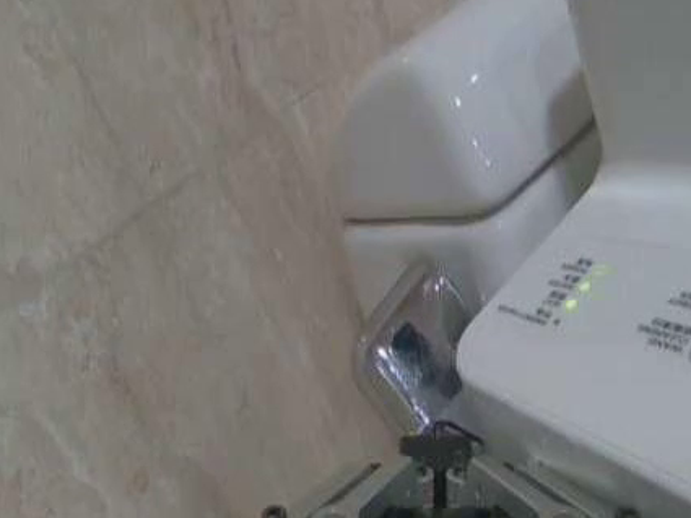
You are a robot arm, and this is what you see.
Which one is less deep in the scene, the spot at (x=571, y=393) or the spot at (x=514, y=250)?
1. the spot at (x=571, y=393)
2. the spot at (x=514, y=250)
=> 1
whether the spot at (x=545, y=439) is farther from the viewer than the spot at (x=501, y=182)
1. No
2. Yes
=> 1
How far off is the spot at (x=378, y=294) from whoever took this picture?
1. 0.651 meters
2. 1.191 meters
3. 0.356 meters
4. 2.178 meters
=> 3
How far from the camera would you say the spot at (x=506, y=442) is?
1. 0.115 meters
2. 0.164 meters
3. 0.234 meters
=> 2
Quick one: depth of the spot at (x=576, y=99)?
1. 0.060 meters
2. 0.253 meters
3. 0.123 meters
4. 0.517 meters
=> 2
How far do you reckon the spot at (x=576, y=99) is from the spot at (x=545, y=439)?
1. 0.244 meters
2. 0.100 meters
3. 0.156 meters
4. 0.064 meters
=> 3
